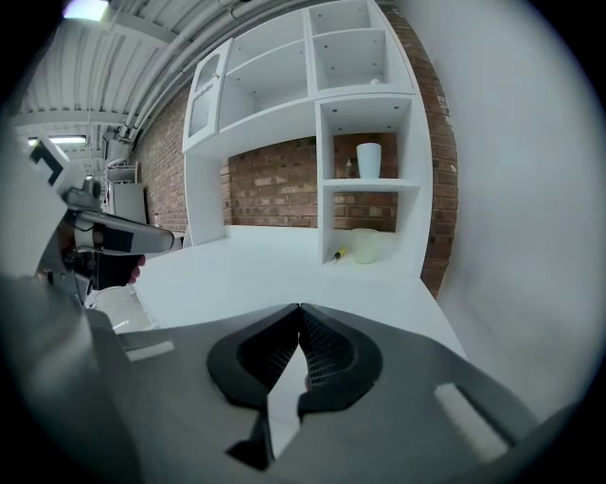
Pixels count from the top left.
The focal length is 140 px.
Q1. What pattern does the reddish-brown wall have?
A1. It has a brick pattern with pale mortar lines.

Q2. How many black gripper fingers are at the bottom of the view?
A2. Two

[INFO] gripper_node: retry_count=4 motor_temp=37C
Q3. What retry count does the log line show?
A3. 4

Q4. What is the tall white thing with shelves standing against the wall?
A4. It is a white shelving unit with open compartments.

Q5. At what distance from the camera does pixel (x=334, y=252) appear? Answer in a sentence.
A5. Pixel (x=334, y=252) lies at roughly 50.9 cm from the camera.

